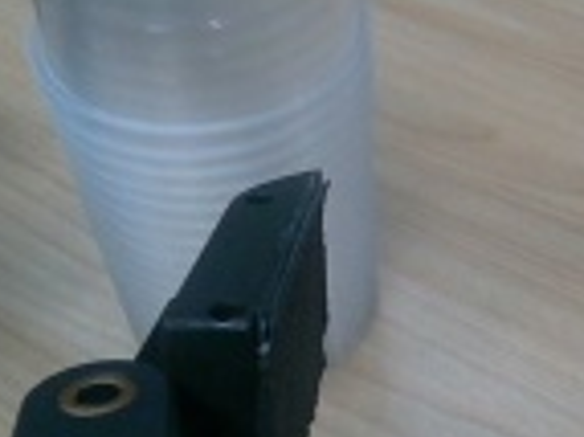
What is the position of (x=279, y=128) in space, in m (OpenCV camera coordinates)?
(-0.002, -0.017, 0.174)

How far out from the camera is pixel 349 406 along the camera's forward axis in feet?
0.772

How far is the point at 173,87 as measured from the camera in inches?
6.52

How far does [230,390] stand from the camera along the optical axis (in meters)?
0.074

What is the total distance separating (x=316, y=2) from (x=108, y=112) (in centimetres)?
4.5

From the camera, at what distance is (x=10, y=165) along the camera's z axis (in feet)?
1.005

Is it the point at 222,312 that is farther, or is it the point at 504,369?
the point at 504,369

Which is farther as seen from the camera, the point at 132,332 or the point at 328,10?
the point at 132,332

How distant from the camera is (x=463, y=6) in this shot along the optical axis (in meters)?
0.349

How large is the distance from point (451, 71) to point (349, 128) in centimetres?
14.8

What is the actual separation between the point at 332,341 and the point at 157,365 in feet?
0.539

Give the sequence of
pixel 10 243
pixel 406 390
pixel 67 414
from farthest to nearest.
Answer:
pixel 10 243 → pixel 406 390 → pixel 67 414

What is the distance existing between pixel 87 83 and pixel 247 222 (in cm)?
9.1

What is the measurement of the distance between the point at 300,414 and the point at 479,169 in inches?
8.49

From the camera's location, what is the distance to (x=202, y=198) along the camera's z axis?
0.593 ft

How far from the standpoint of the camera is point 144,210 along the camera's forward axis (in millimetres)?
188

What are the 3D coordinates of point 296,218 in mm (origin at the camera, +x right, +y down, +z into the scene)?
(1, 0, 92)

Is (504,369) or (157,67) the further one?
(504,369)

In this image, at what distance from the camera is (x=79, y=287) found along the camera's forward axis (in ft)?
0.883

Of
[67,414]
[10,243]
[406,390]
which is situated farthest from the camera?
[10,243]

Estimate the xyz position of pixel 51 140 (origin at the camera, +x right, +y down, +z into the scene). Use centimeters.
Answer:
(-8.0, -2.6, 31.3)

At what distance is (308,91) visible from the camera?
0.173m

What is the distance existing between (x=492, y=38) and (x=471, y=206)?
0.290 feet
